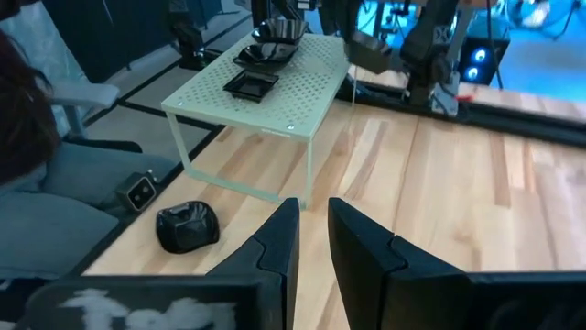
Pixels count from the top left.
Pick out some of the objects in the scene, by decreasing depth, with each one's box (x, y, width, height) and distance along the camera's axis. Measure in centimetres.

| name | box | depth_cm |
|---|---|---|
| black plastic bowl | [252, 19, 57, 27] | 50.7 |
| black square dish | [223, 70, 56, 33] | 43.7 |
| gray office chair | [0, 82, 176, 240] | 43.6 |
| light green metal rack | [161, 34, 189, 173] | 41.5 |

